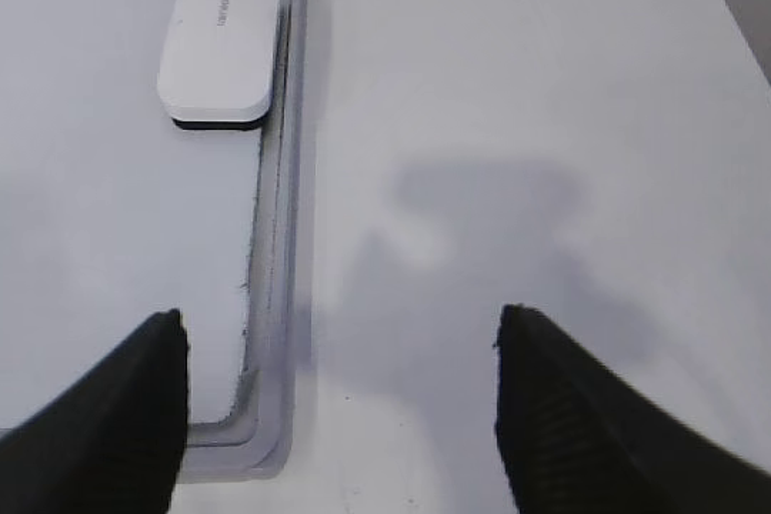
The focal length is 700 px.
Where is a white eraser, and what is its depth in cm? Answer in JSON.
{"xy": [220, 43], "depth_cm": 39.8}
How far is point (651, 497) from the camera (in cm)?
6.8
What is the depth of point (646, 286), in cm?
34.9
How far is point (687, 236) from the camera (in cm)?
36.6
